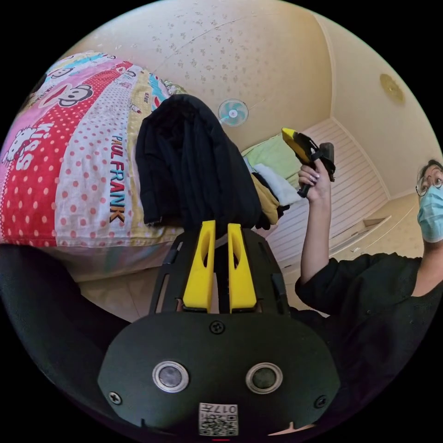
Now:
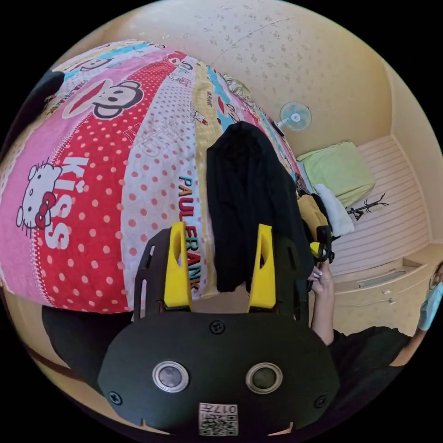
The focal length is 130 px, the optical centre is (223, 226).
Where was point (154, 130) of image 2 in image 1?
[98, 113]
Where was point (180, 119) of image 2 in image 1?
[118, 108]
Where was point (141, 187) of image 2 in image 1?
[83, 138]
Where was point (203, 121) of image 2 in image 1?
[138, 111]
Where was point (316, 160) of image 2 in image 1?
[258, 153]
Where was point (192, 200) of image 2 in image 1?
[119, 149]
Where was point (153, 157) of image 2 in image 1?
[94, 125]
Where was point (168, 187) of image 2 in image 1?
[101, 140]
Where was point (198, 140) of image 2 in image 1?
[130, 120]
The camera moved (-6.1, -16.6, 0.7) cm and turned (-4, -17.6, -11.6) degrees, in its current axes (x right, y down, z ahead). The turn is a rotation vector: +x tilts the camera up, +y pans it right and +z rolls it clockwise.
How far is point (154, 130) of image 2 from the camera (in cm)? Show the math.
Same point in image 1: (98, 113)
Lens distortion: too large to triangulate
Depth by eye: about 20.7 cm
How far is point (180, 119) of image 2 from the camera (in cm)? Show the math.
Same point in image 1: (118, 108)
Lens distortion: too large to triangulate
Depth by eye: about 26.5 cm
